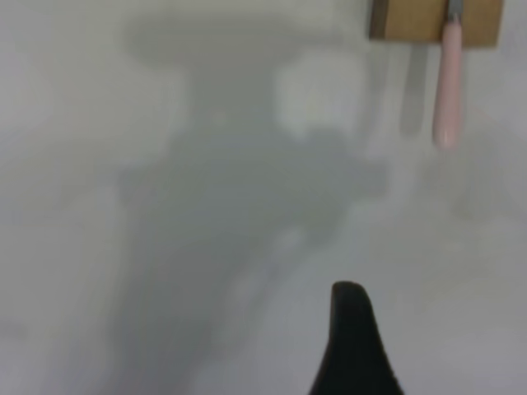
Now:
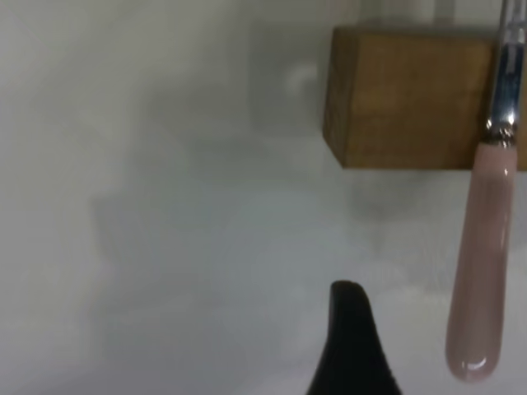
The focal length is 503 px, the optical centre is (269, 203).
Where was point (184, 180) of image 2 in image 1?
[285, 82]
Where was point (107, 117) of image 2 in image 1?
[248, 42]
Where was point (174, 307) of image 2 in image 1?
[271, 163]
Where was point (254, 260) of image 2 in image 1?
[320, 135]
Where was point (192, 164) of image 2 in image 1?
[290, 73]
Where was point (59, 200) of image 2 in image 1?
[216, 89]
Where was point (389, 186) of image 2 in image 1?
[398, 93]
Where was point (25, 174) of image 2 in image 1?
[201, 72]
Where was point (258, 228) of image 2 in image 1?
[323, 115]
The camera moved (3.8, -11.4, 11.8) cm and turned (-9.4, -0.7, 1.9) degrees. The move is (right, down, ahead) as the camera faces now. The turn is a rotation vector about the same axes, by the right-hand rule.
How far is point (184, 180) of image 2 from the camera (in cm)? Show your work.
Same point in image 1: (285, 82)
Lens distortion: small
With the camera's turn undone = (285, 82) rotated by (9.4, 0.7, -1.9) degrees = (287, -10)
Shift in y = -10 − 180 = -190 px
Pixels from centre = -10 − 203 = -213 px
Depth = (focal length × move down − pixels from centre × move ahead) / shift = (503 × (-11.4) − (-213) × 11.8) / (-190) = (-5734.2 − (-2513.4)) / (-190) = -3220.8 / (-190) = 17.0 cm
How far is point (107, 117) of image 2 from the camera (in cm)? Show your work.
Same point in image 1: (248, 42)
Lens distortion: small
With the camera's turn undone = (248, 42) rotated by (9.4, 0.7, -1.9) degrees = (246, -54)
Shift in y = -54 − 117 = -171 px
Pixels from centre = -54 − 203 = -257 px
Depth = (focal length × move down − pixels from centre × move ahead) / shift = (503 × (-11.4) − (-257) × 11.8) / (-171) = (-5734.2 − (-3032.6)) / (-171) = -2701.6 / (-171) = 15.8 cm
